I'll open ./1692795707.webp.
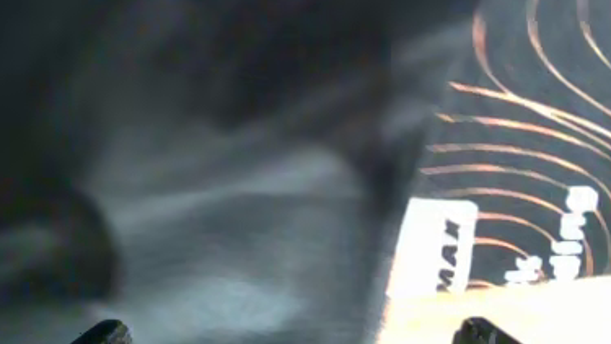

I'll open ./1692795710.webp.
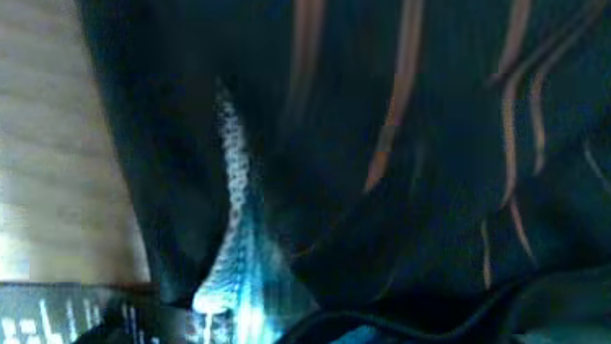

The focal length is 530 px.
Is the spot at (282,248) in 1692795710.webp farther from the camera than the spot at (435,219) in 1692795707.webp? No.
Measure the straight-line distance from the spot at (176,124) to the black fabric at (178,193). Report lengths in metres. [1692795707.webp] Approx. 0.015 m.
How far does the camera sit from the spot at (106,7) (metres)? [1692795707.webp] Approx. 0.095 m.
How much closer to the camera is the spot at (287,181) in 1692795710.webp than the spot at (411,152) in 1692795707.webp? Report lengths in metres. 0.038 m.
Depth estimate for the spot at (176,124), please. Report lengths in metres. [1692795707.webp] Approx. 0.106 m.
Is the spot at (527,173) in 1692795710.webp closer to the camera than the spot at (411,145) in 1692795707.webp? Yes.
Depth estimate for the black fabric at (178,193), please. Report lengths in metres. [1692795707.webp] Approx. 0.111 m.
